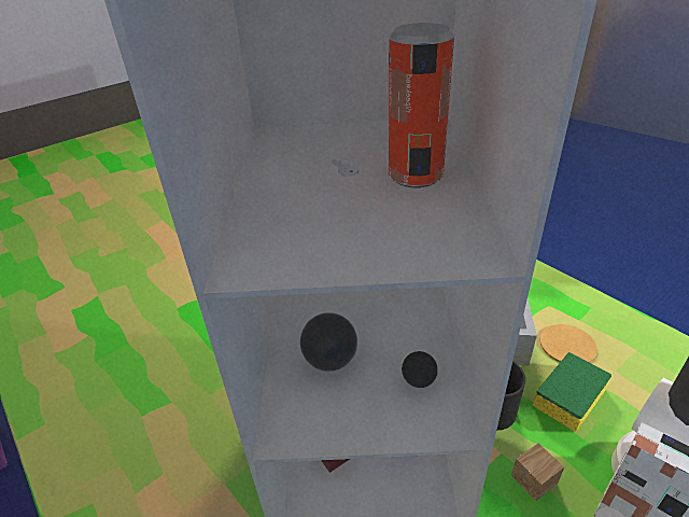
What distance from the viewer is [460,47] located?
0.516 m

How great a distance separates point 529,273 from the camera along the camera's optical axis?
35.7 centimetres

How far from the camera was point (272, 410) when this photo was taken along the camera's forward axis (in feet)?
1.785

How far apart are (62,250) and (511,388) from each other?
1.067 m

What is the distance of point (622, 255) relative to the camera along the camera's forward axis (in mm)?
2307

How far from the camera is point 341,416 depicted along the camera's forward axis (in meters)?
0.534

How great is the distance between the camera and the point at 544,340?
90.0cm

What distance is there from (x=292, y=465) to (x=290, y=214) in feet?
1.477

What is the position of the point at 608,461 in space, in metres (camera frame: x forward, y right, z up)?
(0.718, 0.382, -0.293)

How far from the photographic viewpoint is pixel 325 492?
0.697 metres

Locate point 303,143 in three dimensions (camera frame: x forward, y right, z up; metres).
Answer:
(0.559, -0.047, 0.129)

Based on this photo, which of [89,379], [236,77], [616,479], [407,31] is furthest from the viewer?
[89,379]

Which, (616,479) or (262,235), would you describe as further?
(616,479)

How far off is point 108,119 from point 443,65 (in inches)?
68.07

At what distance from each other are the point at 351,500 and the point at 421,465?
11.3cm

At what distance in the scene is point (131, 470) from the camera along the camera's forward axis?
745 millimetres
